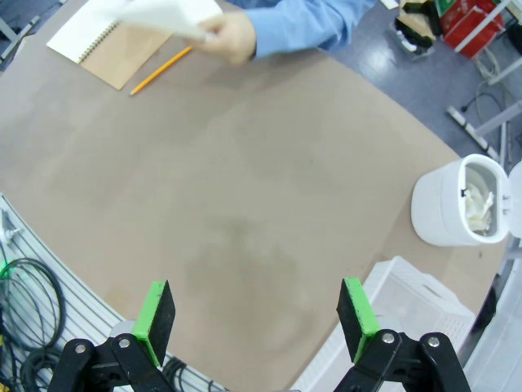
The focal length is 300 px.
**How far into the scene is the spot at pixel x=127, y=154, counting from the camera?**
464mm

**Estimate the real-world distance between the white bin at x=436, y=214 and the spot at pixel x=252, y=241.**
290mm

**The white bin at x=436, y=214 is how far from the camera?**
398mm

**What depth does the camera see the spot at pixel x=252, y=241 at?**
457mm

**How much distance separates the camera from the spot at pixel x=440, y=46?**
1603mm

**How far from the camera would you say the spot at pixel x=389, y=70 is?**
1529mm

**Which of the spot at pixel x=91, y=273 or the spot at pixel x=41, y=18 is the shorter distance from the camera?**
the spot at pixel x=91, y=273

